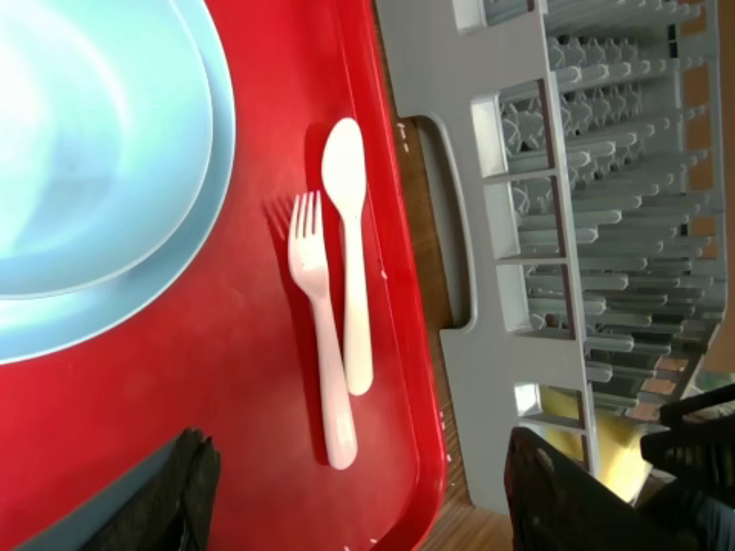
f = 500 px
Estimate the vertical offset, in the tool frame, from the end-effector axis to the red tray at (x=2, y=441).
Down: 59 millimetres
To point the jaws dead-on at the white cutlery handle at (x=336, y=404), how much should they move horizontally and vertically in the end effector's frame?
Left: 14 millimetres, down: 115 millimetres
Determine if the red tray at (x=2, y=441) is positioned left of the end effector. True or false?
True
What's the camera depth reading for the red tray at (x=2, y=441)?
177 millimetres
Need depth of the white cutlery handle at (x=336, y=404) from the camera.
279 millimetres
